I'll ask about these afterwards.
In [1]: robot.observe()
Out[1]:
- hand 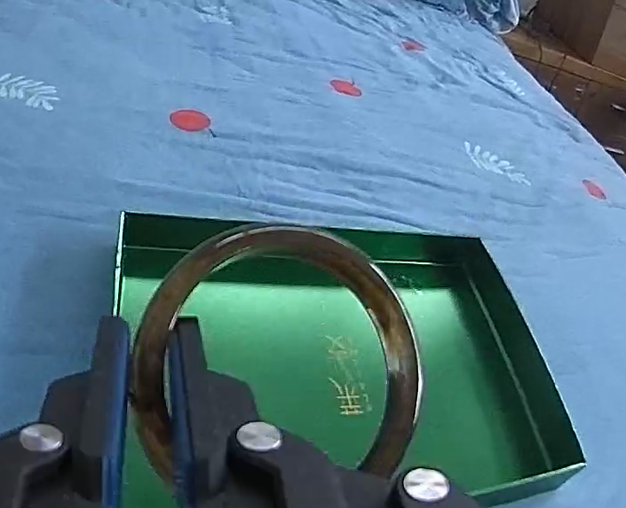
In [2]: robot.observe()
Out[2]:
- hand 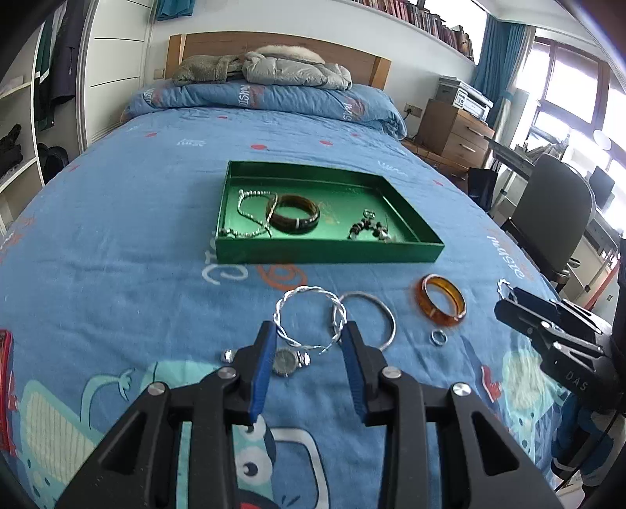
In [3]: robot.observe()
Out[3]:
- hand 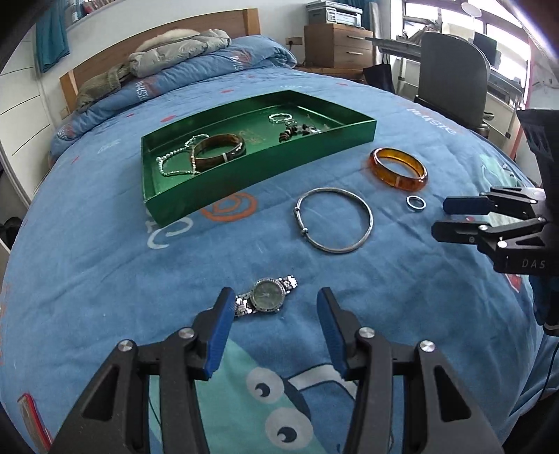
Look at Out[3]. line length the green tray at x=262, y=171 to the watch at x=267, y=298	0.125 m
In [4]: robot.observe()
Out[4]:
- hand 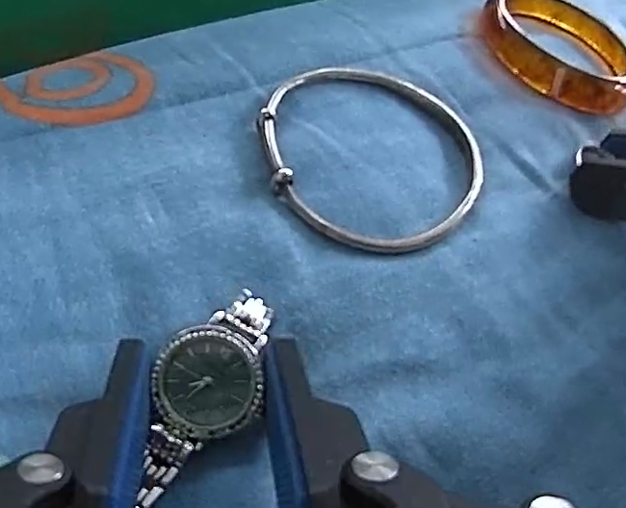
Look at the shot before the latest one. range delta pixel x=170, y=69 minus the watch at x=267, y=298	0.630 m
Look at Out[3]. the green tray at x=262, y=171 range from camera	0.206 m
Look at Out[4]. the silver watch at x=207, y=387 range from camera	0.115 m
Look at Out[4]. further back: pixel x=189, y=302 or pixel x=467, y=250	pixel x=467, y=250
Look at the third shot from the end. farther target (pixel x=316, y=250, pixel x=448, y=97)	pixel x=448, y=97
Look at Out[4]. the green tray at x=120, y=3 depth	0.173 m
